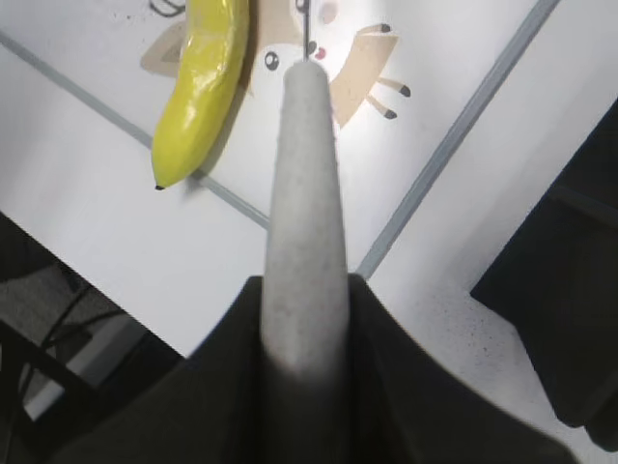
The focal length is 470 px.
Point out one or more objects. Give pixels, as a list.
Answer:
- handle [306, 193]

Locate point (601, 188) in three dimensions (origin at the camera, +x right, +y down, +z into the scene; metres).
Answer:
(0.159, -0.014, 0.261)

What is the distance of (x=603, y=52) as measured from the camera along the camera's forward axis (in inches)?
10.08

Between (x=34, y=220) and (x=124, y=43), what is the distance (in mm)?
159

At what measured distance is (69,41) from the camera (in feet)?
1.12

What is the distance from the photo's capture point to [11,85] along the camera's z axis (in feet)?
1.19

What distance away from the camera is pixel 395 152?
0.29 metres

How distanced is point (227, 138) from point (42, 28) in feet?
0.54

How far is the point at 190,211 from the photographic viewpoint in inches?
13.27

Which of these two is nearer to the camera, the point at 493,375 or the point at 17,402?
the point at 493,375

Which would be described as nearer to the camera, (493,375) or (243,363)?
(243,363)

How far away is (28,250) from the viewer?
3.172ft

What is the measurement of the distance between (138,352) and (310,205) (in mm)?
613

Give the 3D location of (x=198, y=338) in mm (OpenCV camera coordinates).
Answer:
(-83, 91, 349)

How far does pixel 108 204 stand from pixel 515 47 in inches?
11.45

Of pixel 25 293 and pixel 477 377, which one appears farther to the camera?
pixel 25 293

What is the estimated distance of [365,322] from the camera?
0.09 metres

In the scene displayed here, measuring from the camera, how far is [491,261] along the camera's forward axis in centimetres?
28.7
